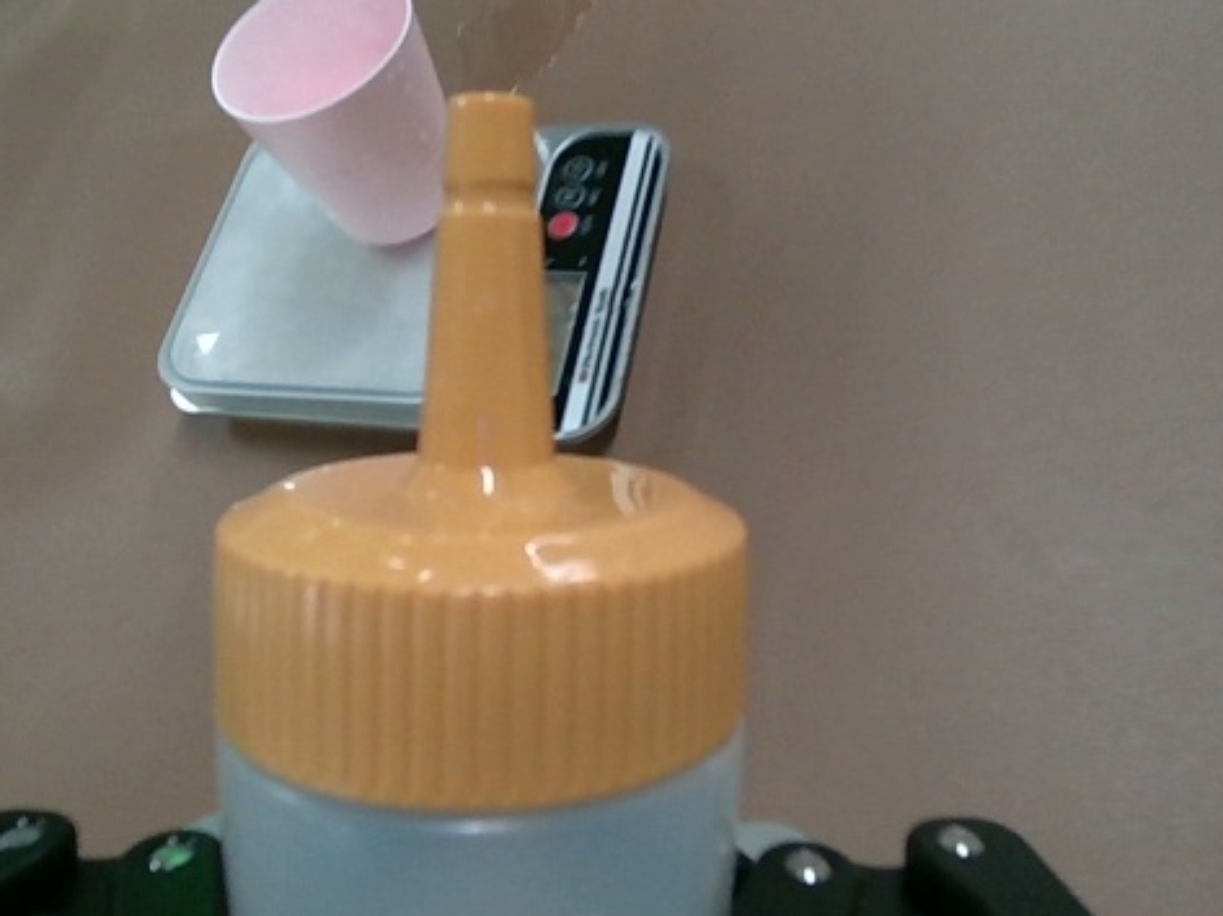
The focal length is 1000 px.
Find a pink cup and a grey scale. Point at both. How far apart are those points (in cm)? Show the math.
Pink cup: pixel (342, 99), depth ≈ 32.8 cm
Grey scale: pixel (298, 322), depth ≈ 40.6 cm
Gap in the image plane ≈ 7.6 cm
Depth gap = 40.6 − 32.8 = 7.8 cm
Straight-line distance = √(gap in the image plane² + depth gap²) = √(7.6² + 7.8²) = 10.9 cm
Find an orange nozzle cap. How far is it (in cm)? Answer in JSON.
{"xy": [479, 635], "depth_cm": 7.8}
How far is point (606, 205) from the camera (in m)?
0.41
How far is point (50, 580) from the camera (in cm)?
42.7
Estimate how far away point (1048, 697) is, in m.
0.30
